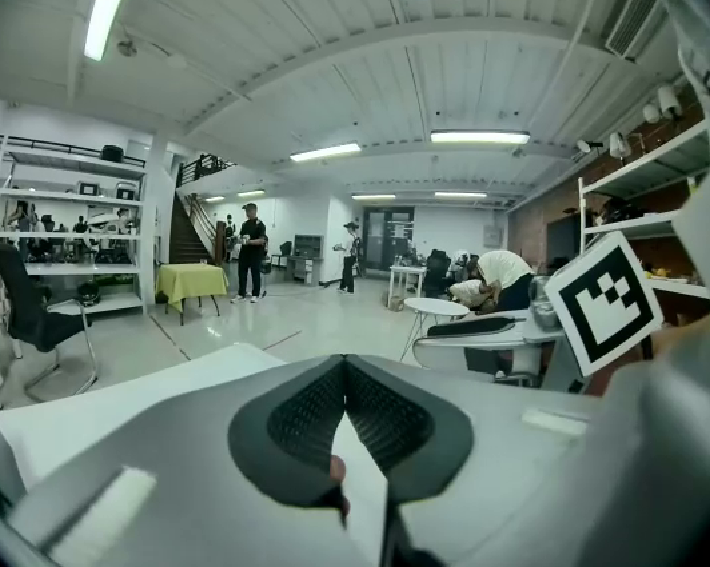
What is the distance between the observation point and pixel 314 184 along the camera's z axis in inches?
190.35

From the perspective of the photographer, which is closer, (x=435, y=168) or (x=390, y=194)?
(x=435, y=168)

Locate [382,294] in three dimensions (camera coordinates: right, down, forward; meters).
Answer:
(0.656, 0.262, 4.847)

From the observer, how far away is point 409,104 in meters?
1.889

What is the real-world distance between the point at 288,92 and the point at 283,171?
2396 millimetres

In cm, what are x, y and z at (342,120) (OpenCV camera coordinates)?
(-16.3, -231.3, 233.6)

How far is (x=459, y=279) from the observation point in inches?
182.69

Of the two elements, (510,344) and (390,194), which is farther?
(390,194)

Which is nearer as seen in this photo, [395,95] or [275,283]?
[395,95]

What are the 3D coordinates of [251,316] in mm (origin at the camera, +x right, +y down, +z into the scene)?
(-1451, 496, 2663)

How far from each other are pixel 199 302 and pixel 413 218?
4.910 m

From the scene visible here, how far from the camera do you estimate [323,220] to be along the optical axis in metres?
4.948

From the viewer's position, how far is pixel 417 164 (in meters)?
3.666

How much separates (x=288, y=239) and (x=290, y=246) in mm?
189

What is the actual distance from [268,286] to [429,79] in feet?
15.382

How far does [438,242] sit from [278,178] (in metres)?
4.387

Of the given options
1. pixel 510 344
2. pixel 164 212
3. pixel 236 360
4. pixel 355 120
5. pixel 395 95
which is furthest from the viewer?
pixel 164 212

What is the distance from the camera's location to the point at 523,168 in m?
2.974

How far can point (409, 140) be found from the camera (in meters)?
2.762

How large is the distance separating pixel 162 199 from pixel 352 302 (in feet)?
16.384

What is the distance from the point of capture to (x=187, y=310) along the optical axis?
2.389 m

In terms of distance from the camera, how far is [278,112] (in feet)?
6.884

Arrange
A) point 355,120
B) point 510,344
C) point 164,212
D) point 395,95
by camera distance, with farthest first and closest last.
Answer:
point 164,212 > point 355,120 > point 395,95 > point 510,344
